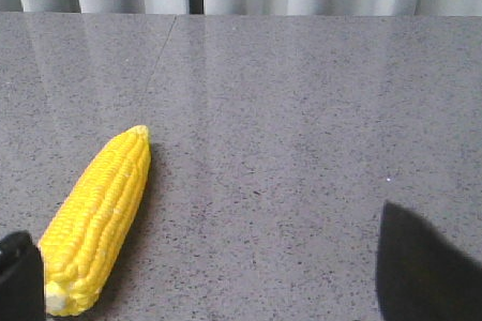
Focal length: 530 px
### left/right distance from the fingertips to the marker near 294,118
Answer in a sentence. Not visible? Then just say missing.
missing

